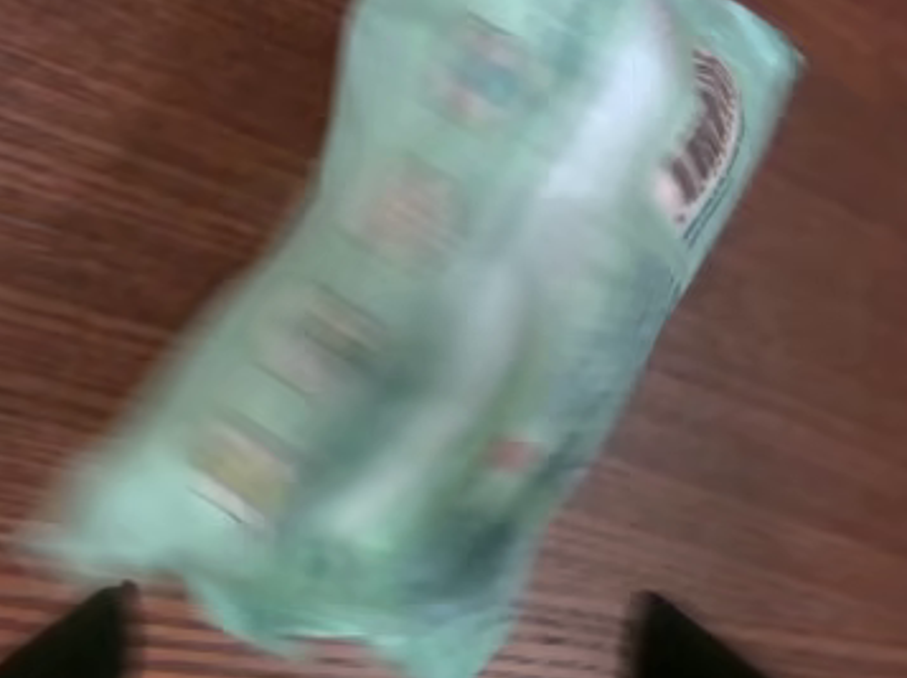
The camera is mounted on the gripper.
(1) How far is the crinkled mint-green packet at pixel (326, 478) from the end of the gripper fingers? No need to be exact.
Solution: 0.03 m.
